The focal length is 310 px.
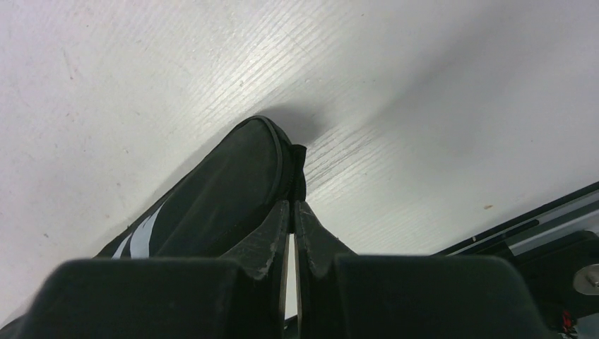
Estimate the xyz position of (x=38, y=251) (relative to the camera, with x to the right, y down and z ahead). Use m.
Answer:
(-0.291, 0.093, 0.340)

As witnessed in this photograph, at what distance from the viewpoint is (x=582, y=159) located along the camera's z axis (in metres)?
0.194

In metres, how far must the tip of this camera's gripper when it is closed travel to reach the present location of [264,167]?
0.053

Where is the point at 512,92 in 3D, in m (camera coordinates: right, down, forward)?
(0.132, -0.047, 0.186)

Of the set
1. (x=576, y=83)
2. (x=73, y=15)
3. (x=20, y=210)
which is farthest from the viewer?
(x=20, y=210)

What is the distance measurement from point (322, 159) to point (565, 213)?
0.572 feet

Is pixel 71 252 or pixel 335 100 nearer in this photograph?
pixel 335 100

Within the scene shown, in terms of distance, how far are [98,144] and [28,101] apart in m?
0.068

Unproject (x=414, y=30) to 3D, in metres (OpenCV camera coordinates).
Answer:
(0.070, -0.083, 0.182)

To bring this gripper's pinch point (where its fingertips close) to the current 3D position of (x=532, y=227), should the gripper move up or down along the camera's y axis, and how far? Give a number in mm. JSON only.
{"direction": "down", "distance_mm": 24}

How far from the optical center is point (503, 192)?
0.213 meters

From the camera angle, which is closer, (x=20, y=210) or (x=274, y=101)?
(x=274, y=101)

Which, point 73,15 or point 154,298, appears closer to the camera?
point 154,298

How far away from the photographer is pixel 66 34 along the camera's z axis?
0.738 ft

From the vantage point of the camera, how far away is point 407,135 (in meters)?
0.209

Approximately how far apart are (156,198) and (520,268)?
0.996 feet

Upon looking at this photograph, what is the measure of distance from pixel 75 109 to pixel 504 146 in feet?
1.073

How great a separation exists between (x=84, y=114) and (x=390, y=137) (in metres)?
0.246

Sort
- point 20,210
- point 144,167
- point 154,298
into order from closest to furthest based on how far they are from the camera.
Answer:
point 154,298 → point 144,167 → point 20,210

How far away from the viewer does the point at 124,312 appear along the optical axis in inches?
1.18

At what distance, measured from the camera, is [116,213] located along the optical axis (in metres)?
0.293

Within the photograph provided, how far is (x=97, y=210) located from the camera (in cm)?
29.6

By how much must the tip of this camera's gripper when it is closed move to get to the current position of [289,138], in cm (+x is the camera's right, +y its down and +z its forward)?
(-0.2, -4.0, 7.7)

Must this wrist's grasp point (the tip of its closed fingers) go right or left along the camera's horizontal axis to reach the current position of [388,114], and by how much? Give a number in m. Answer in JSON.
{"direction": "right", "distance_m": 0.064}

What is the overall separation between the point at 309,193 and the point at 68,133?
0.707 ft

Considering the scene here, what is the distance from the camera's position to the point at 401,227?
0.240 meters

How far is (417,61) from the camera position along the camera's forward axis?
189 millimetres
